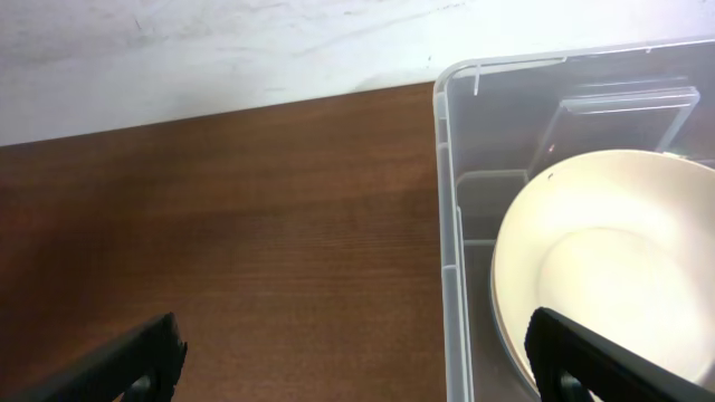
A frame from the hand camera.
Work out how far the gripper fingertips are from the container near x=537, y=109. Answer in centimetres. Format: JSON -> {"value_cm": 25.6}
